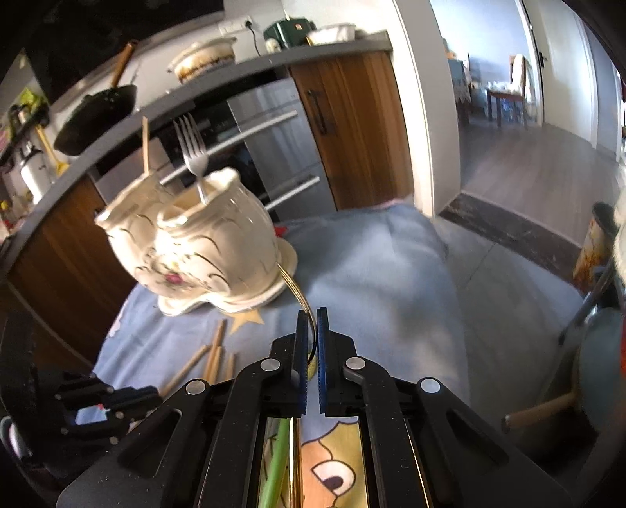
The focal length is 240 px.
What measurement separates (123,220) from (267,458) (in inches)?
8.75

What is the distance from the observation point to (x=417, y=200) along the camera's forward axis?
1.04 meters

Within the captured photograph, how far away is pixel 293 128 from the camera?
1.998ft

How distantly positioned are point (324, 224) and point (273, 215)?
0.45 m

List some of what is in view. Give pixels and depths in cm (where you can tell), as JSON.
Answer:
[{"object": "pan", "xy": [98, 113]}, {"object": "silver fork", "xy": [192, 152], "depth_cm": 19.9}, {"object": "stainless oven", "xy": [273, 148], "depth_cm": 60.9}, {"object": "pot", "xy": [204, 58]}, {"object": "chair", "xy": [587, 312]}, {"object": "gold fork", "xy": [297, 288]}]

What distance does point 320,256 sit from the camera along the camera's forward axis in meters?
0.25

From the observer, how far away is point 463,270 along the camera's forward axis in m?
0.76

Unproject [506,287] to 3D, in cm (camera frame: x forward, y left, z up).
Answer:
(63.5, -66.9, -10.2)

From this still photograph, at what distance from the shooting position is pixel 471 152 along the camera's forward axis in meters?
1.40

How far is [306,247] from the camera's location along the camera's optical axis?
0.26 metres

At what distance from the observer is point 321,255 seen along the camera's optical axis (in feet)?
0.82

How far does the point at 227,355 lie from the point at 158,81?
1.19 meters

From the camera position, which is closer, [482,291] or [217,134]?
[217,134]

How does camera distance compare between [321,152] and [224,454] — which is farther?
[321,152]

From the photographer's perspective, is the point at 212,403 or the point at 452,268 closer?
the point at 212,403

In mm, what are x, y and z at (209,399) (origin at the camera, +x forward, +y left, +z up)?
(63, 34, -46)

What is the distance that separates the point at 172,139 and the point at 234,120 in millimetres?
164

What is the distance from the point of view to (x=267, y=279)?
21.0 cm
